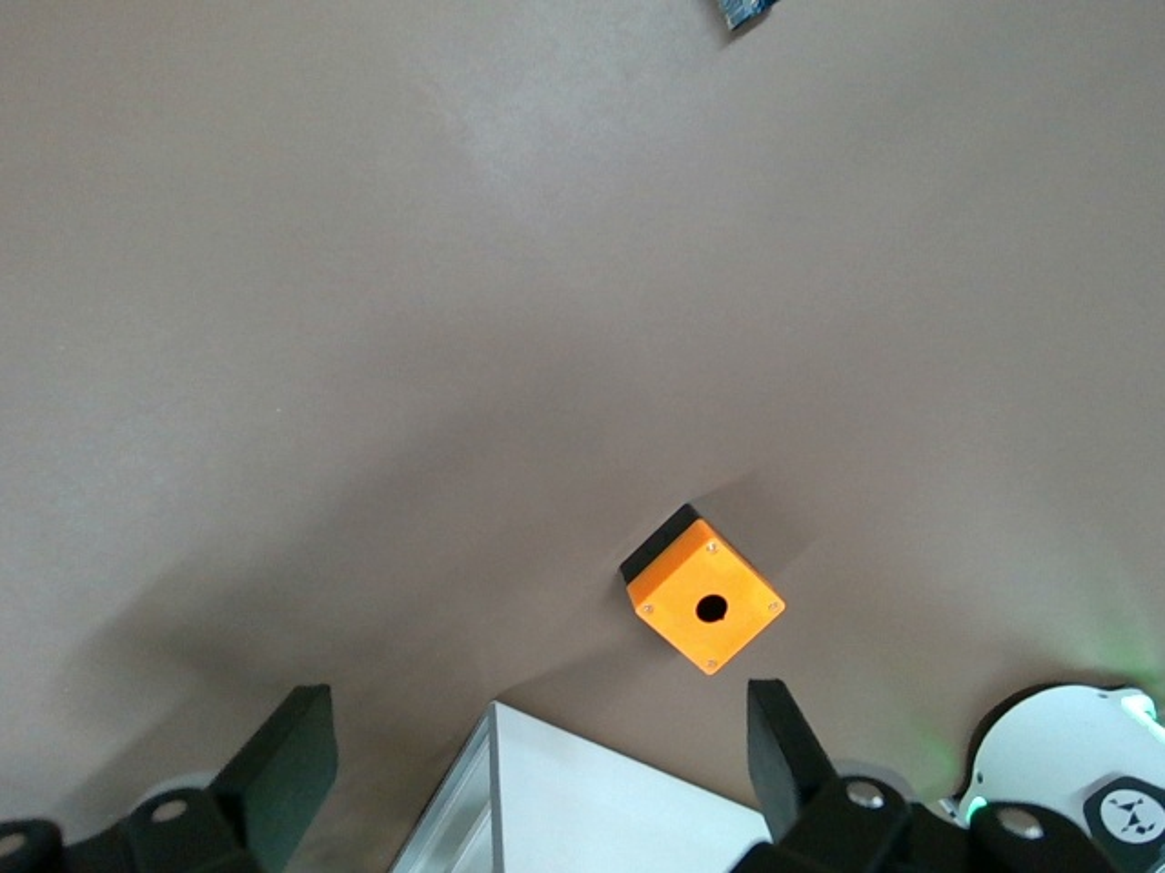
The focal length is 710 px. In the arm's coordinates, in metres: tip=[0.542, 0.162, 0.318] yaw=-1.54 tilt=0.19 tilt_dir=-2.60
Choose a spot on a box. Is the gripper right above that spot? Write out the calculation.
Box: pixel (705, 606)
Going straight down, the gripper lands at: (521, 397)
Offset right in the picture: about 0.119 m
Offset up in the picture: about -0.138 m
Picture right, in the arm's axes = (cos(yaw), sin(yaw)) = (cos(-1.54), sin(-1.54)) = (0.031, -1.000)
Picture up, in the arm's axes = (-sin(yaw), cos(yaw)) = (1.000, 0.031)
Move = offset right * picture right + offset up * picture up = 0.119 * (0.031, -1.000) + (-0.138) * (1.000, 0.031) = (-0.134, -0.123) m
Target = tip + move = (0.542, 0.162) + (-0.134, -0.123) = (0.408, 0.039) m
Length of the move = sqrt((-0.134)^2 + (-0.123)^2) = 0.182 m
Lined up (within 0.02 m)? 0.182 >= 0.02, so no
